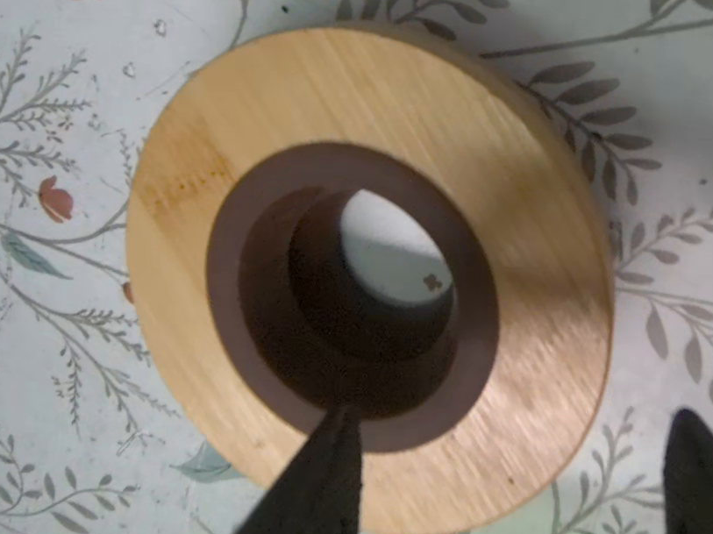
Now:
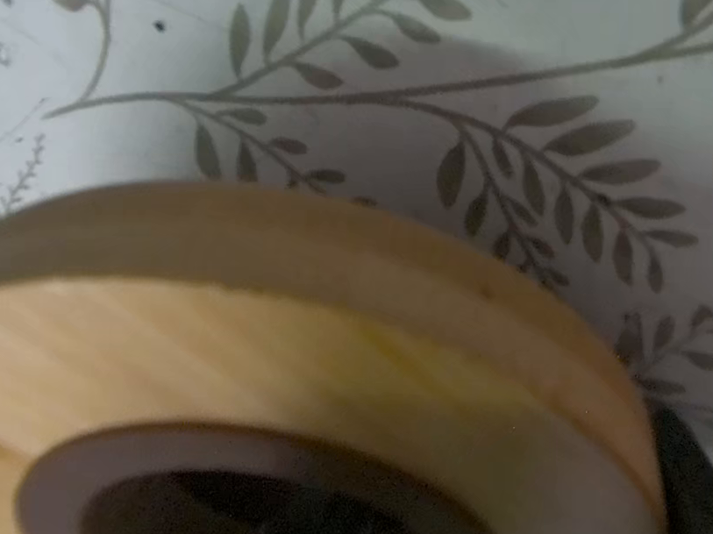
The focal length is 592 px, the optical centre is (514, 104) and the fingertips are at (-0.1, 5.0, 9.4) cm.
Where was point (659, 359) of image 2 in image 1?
[634, 257]
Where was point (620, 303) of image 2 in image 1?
[607, 214]
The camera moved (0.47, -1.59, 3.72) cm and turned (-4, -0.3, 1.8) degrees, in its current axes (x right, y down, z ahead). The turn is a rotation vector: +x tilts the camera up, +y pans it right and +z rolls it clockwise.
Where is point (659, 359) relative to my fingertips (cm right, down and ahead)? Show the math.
Match in image 1: (634, 257)
Lens distortion: small
Corrected for the turn = (634, 257) rotated by (4, 0.3, -1.8) degrees = (639, 210)
Parallax in y = 210 - 359 = -149 px
Pixels from centre = 210 - 104 = 106 px
Depth = (focal length * move down - pixels from centre * move ahead) / parallax = (592 * (-1.59) - 106 * 3.72) / (-149) = (-941.28 - 394.32) / (-149) = -1335.6 / (-149) = 9.0 cm
Right of the camera: about 2.2 cm
Down from the camera: about 3.6 cm
Offset = (right, down, depth) - fingertips = (2.2, 3.6, 9.0) - (-0.1, 5.0, 9.4) = (2.3, -1.4, -0.4) cm
Between the fingers? maybe
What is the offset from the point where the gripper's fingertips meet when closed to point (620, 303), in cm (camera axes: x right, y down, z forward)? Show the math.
Match in image 1: (607, 214)
Lens distortion: small
Corrected for the turn = (607, 214) rotated by (4, 0.3, -1.8) degrees = (612, 169)
Parallax in y = 169 - 303 = -134 px
Pixels from centre = 169 - 104 = 65 px
Depth = (focal length * move down - pixels from centre * move ahead) / parallax = (592 * (-1.59) - 65 * 3.72) / (-134) = (-941.28 - 241.8) / (-134) = -1183.08 / (-134) = 8.8 cm
Right of the camera: about 1.6 cm
Down from the camera: about 2.8 cm
Offset = (right, down, depth) - fingertips = (1.6, 2.8, 8.8) - (-0.1, 5.0, 9.4) = (1.7, -2.2, -0.6) cm
Between the fingers? no
